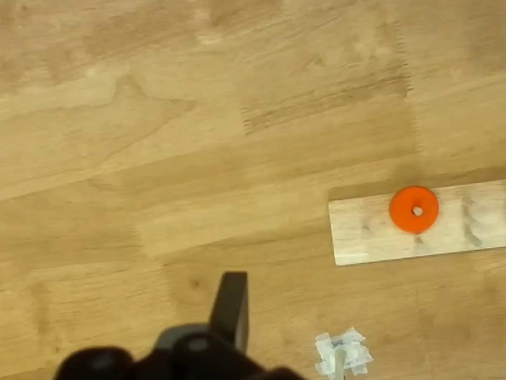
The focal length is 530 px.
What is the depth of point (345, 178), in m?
0.435
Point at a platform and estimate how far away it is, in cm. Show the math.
Pixel: (448, 217)
Endpoints: (466, 185), (474, 250)
Size in pixels = √((474 − 466)² + (250 − 185)²) = 65 px
Real size ≈ 5.2 cm
Distance from the camera = focal length × real size / size in pixels = 530 × 5.2 / 65 = 42.4 cm
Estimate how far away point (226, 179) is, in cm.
44.1
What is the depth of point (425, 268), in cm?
44.9
